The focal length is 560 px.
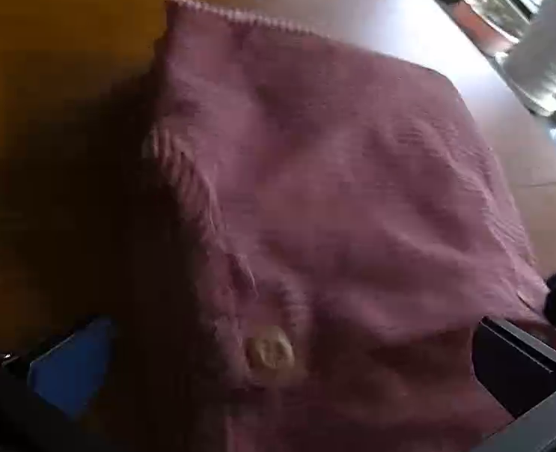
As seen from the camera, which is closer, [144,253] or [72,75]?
[144,253]

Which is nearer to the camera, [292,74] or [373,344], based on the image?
[373,344]

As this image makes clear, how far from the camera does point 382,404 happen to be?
151 millimetres

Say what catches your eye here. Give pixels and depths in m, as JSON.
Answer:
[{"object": "pink ribbed knit garment", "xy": [336, 178], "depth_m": 0.181}, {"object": "pale button", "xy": [270, 352], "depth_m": 0.143}]

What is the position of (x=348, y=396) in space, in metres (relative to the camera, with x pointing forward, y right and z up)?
(0.149, 0.019, -0.047)

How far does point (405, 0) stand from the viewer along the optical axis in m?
0.467

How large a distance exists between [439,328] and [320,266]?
4.1 cm

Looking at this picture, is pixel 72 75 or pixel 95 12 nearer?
pixel 72 75

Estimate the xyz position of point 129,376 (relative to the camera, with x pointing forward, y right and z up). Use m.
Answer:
(0.154, -0.042, -0.043)

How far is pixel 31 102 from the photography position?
0.198m

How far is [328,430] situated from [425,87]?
0.515 feet

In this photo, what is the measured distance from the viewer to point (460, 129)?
230mm

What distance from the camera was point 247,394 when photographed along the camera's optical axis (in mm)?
136

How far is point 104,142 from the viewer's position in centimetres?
20.4

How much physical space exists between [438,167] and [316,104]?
51 millimetres

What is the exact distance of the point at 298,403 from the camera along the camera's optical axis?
0.144 m

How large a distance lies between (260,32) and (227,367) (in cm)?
12.9

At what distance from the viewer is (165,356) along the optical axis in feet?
0.485
